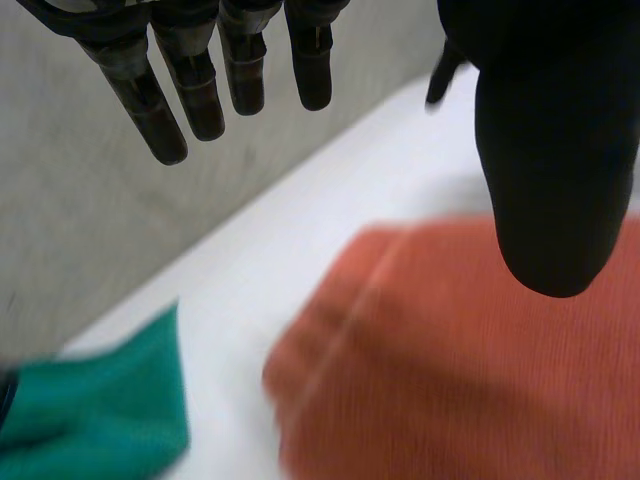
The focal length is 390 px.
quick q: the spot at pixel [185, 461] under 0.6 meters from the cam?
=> yes
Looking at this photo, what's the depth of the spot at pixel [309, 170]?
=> The distance from the camera to the spot at pixel [309, 170] is 0.725 meters.
